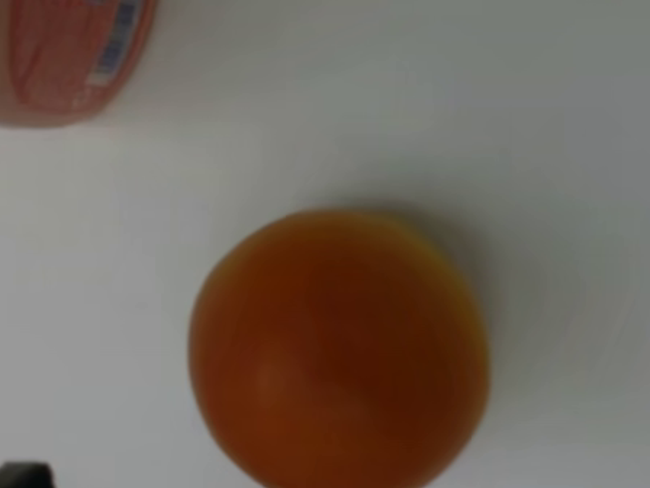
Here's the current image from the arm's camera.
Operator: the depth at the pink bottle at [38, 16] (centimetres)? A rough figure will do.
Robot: 17 cm
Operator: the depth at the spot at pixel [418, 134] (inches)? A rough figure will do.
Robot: 8 in
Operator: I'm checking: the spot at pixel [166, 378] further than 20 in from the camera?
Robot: No
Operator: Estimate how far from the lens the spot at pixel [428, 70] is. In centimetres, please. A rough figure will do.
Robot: 21 cm
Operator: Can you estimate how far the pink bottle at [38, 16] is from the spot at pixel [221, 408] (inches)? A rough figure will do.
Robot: 3 in
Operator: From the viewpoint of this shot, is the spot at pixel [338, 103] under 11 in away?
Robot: Yes
